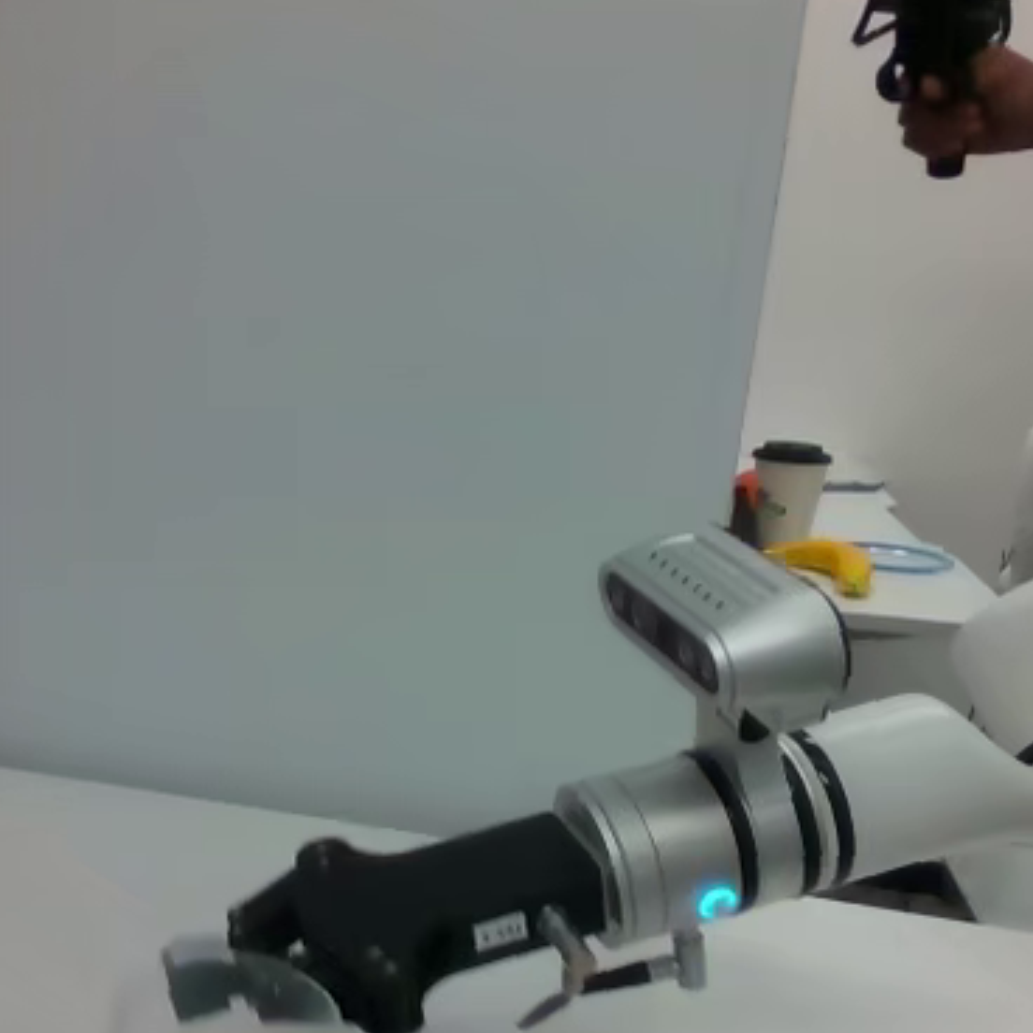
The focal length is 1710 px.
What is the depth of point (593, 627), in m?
0.853
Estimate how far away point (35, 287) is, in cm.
87.7
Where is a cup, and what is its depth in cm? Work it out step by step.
Location: (790, 464)
Edges: (790, 443), (797, 541)
Span in the image = √((797 − 790)² + (541 − 443)²) = 98 px
Actual span ≈ 11.5 cm
Depth = focal length × actual span ÷ span in the image = 1710 × 11.5 ÷ 98 = 200.7 cm
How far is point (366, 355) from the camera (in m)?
0.845
